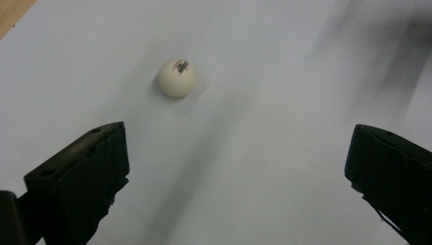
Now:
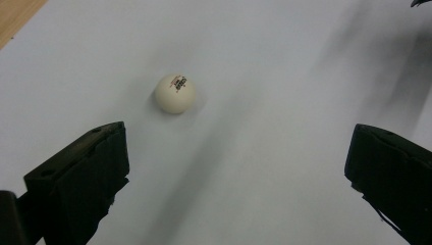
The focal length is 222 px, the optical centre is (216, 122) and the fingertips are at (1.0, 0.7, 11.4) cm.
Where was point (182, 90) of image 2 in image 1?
[184, 74]
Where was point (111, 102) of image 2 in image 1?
[114, 89]
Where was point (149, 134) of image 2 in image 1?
[152, 119]
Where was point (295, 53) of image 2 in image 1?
[292, 41]
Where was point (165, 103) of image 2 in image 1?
[168, 87]
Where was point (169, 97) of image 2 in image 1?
[172, 81]
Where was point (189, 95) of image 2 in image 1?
[190, 79]
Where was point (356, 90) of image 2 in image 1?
[349, 78]
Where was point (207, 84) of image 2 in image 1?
[207, 69]
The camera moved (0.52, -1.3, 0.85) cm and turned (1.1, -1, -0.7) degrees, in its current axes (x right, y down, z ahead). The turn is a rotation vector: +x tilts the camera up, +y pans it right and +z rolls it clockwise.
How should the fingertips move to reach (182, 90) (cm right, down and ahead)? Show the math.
Match in image 1: (184, 74)
Lens distortion: small
Corrected for the turn = (184, 74) rotated by (-1.1, 1, 0.7) degrees = (189, 78)
Parallax in y = 78 − 90 = -12 px
Pixels from centre = 78 − 122 = -44 px
Depth = (focal length × move down − pixels from centre × move ahead) / parallax = (222 × (-1.3) − (-44) × 0.85) / (-12) = (-288.6 − (-37.4)) / (-12) = -251.2 / (-12) = 20.9 cm
Right of the camera = (x − centre x) × depth / focal length = (182 − 216) × 20.9 / 222 = -3.2 cm
Down from the camera = (y − centre y) × depth / focal length = (90 − 122) × 20.9 / 222 = -3.0 cm
From the fingertips = (right, down, depth) − fingertips = (-3.2, -3.0, 20.9) − (1.0, 0.7, 11.4) = (-4.2, -3.7, 9.5) cm
Would closing now pinch that exact spot? no
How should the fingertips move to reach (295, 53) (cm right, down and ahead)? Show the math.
Match in image 1: (292, 41)
Lens distortion: small
Corrected for the turn = (292, 41) rotated by (-1.1, 1, 0.7) degrees = (297, 46)
Parallax in y = 46 − 53 = -7 px, too small to triangulate
Estimated depth ≈ 26.6 cm
Right of the camera = (x − centre x) × depth / focal length = (295 − 216) × 26.6 / 222 = 9.5 cm
Down from the camera = (y − centre y) × depth / focal length = (53 − 122) × 26.6 / 222 = -8.3 cm
From the fingertips = (right, down, depth) − fingertips = (9.5, -8.3, 26.6) − (1.0, 0.7, 11.4) = (8.5, -9.0, 15.2) cm
Would closing now pinch that exact spot? no
